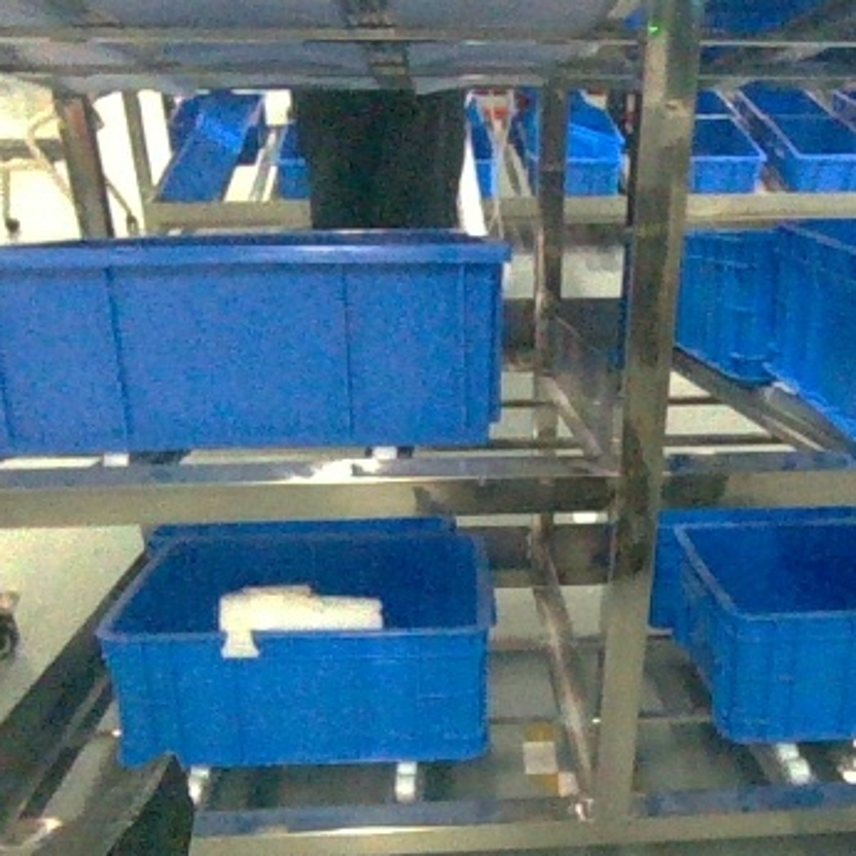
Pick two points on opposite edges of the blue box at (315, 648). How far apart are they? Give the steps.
Real size ≈ 40.3 cm
Endpoints: (105, 655), (485, 644)
Size in the image = √((485 − 105)² + (655 − 644)²) = 380 px
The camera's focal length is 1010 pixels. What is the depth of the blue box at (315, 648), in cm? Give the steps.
Depth = focal length × real size ÷ size in the image = 1010 × 40.3 ÷ 380 = 107.1 cm
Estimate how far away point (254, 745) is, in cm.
112.2
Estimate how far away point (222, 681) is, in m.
1.08
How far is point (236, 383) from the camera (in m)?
0.86
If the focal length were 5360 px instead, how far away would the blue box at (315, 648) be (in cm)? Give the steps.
Depth = focal length × real size ÷ size in the image = 5360 × 40.3 ÷ 380 = 568.4 cm
